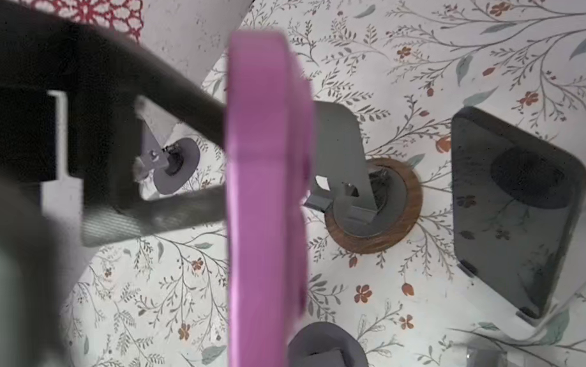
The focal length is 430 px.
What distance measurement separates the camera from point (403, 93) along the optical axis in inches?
18.42

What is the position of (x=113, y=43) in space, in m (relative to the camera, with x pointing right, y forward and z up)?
(-0.055, 0.131, 0.039)

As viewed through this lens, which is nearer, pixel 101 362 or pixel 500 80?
pixel 500 80

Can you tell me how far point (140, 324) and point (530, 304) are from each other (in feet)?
1.325

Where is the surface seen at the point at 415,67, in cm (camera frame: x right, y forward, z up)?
(12.5, 47.6, 10.9)

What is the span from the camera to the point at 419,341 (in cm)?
33.8

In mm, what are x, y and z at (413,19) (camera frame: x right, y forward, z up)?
(130, 511, 165)

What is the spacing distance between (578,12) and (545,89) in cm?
7.6

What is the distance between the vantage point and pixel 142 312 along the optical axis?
19.57 inches

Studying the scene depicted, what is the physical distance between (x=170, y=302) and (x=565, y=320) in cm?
38.1

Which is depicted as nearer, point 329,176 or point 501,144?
point 501,144

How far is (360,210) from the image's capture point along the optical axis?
36.5 centimetres

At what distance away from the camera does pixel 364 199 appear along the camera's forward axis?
355 mm

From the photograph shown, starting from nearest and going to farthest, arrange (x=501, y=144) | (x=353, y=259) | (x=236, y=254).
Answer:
1. (x=236, y=254)
2. (x=501, y=144)
3. (x=353, y=259)

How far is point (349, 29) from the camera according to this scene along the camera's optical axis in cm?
55.6

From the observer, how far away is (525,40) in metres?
0.429

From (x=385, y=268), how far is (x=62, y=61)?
0.312m

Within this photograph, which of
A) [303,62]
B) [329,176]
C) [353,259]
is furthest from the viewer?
[303,62]

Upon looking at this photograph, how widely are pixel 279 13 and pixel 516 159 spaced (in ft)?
1.625

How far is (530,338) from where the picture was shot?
303mm

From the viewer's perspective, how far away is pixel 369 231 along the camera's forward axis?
0.397 metres

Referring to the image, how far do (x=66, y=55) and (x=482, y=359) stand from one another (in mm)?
286

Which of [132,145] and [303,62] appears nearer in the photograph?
[132,145]
